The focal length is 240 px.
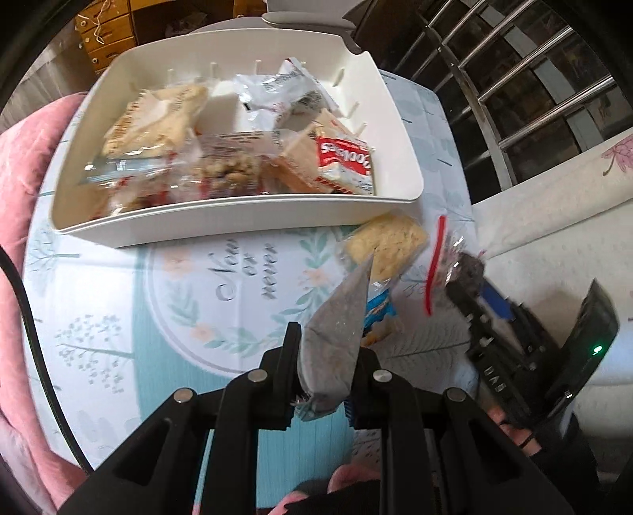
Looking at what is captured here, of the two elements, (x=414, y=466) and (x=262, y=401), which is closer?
(x=414, y=466)

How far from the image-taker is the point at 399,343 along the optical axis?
0.822 feet

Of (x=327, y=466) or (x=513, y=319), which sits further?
(x=327, y=466)

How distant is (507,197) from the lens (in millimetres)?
239

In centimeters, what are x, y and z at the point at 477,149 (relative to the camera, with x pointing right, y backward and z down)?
(29.7, -33.6, -21.8)

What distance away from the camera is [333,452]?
0.698 feet

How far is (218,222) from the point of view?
17.7cm

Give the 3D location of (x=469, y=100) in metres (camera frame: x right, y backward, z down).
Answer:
(0.301, -0.319, -0.329)

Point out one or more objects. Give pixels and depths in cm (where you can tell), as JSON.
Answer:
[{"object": "grey snack packet", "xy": [336, 329]}, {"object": "white tray", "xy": [237, 214], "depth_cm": 16.4}]

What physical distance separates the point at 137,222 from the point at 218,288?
0.098 m

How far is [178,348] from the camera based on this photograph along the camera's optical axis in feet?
0.636

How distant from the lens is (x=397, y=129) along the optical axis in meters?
0.194

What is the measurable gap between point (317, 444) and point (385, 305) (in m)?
0.165

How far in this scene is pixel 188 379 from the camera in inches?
7.54

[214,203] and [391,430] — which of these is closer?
[391,430]

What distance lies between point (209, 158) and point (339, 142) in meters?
0.125

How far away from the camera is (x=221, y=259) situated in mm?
217

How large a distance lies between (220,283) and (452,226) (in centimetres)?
29.9
